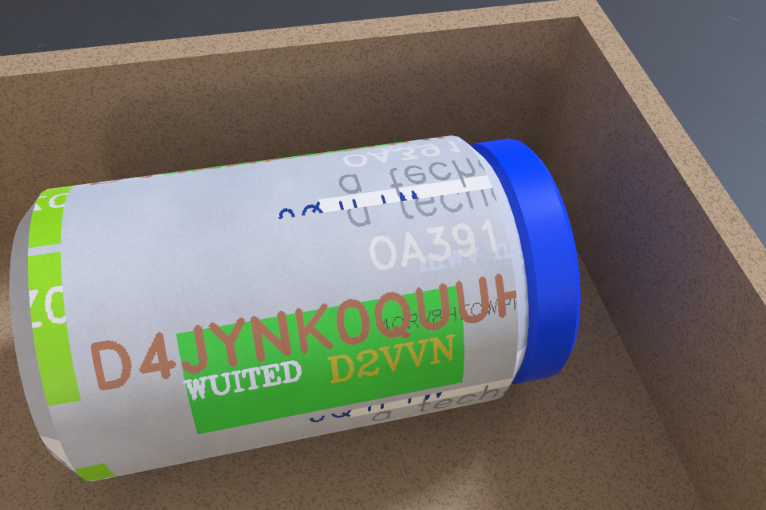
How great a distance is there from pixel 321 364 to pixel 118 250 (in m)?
0.055

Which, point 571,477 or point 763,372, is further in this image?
point 571,477

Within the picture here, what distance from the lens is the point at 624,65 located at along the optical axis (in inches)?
9.40

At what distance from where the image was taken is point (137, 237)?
6.92 inches

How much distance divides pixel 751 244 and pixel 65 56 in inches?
8.15

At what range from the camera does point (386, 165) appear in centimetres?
19.6

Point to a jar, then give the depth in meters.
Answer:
[287, 299], 0.176 meters

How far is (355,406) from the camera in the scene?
19.1 cm

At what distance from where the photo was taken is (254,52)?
23.5 cm

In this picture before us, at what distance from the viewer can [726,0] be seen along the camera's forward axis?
1.302 feet

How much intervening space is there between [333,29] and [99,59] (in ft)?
0.243

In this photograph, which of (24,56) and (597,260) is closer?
(24,56)

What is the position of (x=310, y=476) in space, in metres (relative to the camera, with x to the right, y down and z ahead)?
(-0.022, 0.068, 0.225)

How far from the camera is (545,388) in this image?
24.7 centimetres

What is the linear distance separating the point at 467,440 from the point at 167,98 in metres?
0.147

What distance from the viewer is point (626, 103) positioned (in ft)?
0.763

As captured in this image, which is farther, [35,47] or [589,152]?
[35,47]

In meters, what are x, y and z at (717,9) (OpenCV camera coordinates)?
(0.178, -0.131, 0.391)
